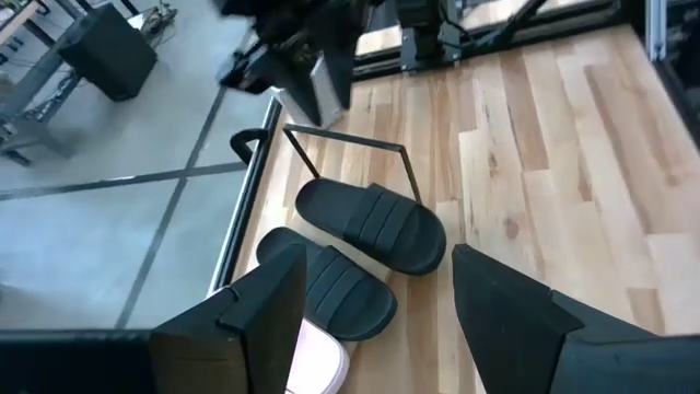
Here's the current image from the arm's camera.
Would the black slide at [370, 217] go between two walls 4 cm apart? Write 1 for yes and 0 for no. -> 0
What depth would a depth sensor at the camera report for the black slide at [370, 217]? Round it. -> about 49 cm
